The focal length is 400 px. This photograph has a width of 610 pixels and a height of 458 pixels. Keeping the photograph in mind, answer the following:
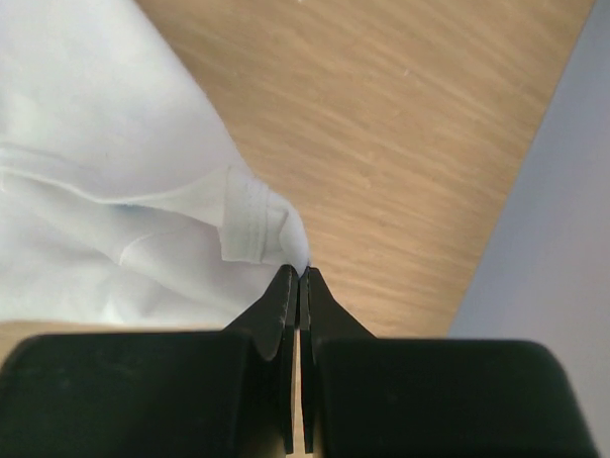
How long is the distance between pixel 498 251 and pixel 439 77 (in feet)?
0.699

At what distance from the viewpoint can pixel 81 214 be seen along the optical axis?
247mm

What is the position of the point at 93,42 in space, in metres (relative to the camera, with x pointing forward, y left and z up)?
(0.226, 0.122, 0.107)

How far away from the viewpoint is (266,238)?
16.9 centimetres

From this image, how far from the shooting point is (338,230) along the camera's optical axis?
15.06 inches

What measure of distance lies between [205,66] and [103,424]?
1.028ft

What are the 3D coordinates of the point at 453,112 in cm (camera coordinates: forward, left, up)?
(39.5, -15.0, 11.7)

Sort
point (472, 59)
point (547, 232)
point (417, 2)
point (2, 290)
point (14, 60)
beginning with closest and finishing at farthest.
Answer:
point (14, 60) → point (2, 290) → point (417, 2) → point (472, 59) → point (547, 232)

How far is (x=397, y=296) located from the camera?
429mm

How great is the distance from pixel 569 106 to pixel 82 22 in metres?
0.485

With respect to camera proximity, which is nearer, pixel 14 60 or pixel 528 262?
pixel 14 60

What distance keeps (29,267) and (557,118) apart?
0.530 metres

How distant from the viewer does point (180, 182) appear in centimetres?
25.6

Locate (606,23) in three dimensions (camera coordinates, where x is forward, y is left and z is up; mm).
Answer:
(442, -342, 233)

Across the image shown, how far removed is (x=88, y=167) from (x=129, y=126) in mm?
36

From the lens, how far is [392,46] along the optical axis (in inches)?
13.93

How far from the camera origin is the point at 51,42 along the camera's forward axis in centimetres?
22.3

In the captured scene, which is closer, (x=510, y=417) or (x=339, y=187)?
(x=510, y=417)

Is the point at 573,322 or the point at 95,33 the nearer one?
the point at 95,33

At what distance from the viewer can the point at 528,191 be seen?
453mm

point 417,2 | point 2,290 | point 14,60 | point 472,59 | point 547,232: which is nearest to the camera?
point 14,60

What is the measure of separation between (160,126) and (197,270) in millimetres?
93

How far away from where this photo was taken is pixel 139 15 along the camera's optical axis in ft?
0.742
